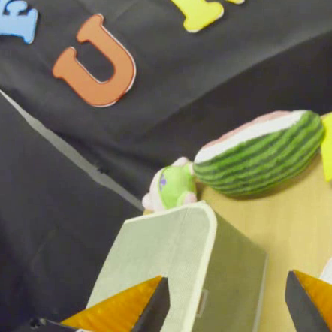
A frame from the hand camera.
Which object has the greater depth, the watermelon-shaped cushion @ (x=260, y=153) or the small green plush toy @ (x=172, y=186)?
The small green plush toy is the farther one.

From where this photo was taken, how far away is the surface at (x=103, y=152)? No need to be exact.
I'd say 101 cm.

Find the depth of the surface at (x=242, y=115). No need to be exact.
About 67 cm.

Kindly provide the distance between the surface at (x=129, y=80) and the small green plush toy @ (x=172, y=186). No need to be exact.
My estimate is 41 cm.

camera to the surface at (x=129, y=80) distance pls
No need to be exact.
72 cm, roughly.

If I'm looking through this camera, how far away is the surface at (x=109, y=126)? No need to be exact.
Estimated at 89 cm.

